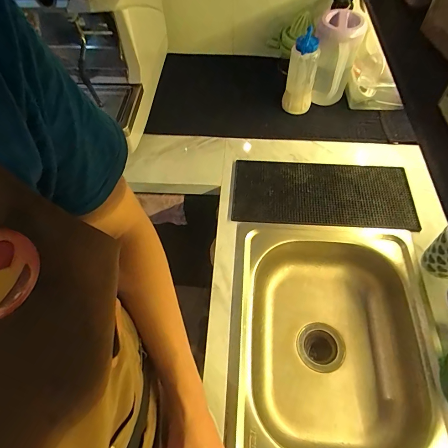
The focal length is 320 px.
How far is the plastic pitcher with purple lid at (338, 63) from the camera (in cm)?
83.8
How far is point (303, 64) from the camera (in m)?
0.81
